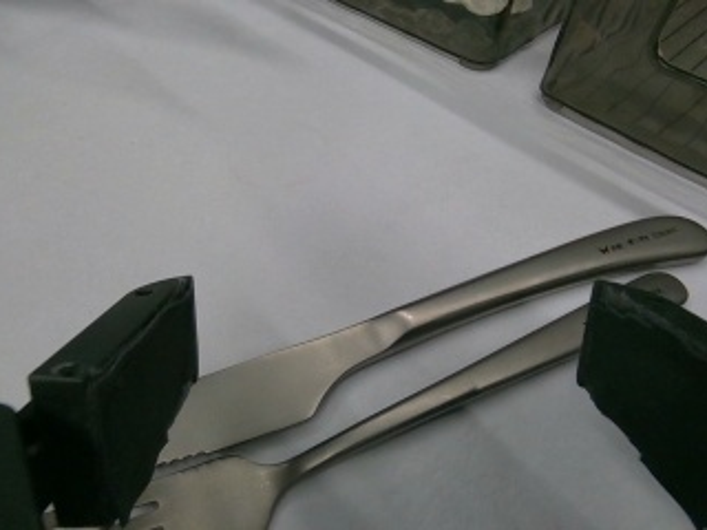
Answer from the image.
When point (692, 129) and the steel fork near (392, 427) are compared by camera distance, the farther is point (692, 129).
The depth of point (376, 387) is 13cm.
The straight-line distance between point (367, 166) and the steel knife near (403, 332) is 7cm.
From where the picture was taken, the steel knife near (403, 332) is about 14cm away.
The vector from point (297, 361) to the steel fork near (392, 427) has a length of 3cm.
